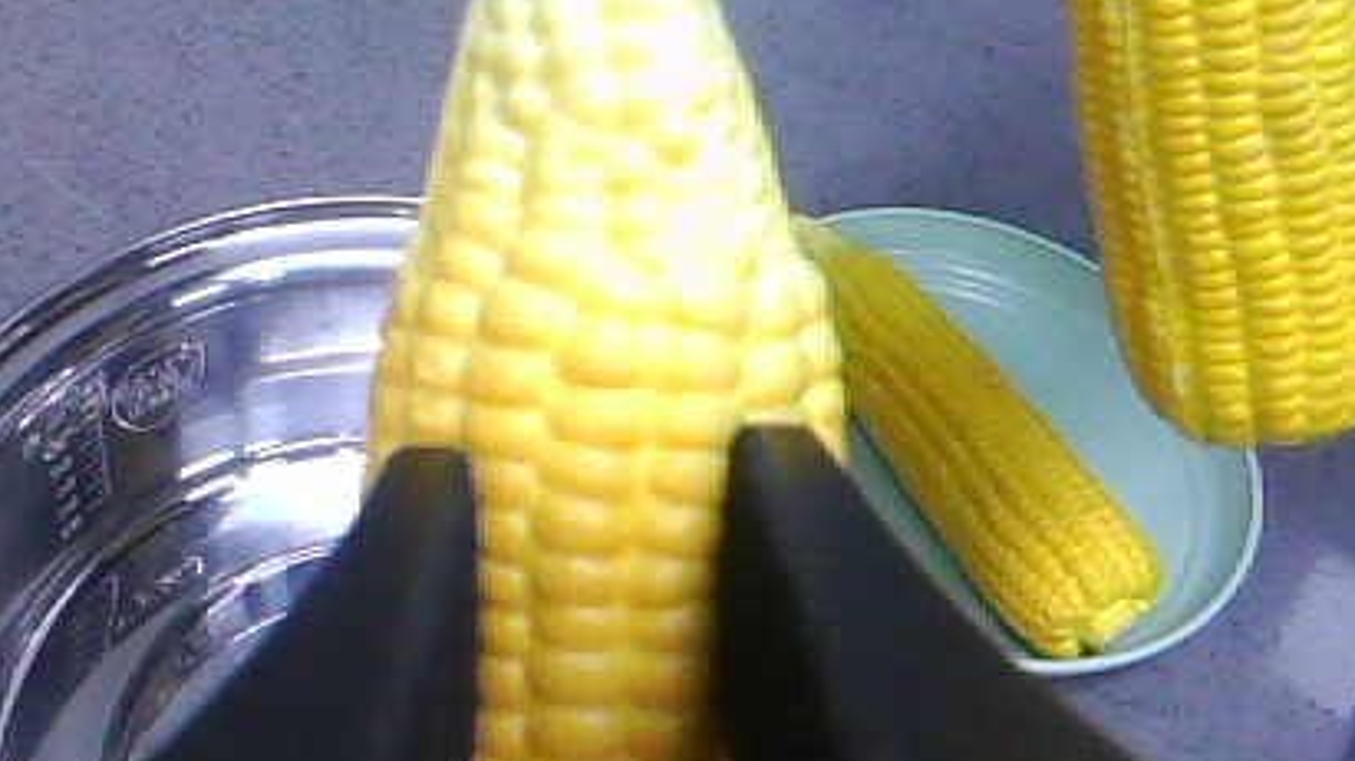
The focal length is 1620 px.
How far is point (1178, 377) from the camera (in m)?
0.297
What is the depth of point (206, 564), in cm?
43.8
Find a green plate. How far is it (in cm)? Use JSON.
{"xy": [1020, 294], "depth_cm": 57.1}
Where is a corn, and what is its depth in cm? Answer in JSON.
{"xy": [611, 301], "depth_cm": 11.2}
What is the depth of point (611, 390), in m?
0.110
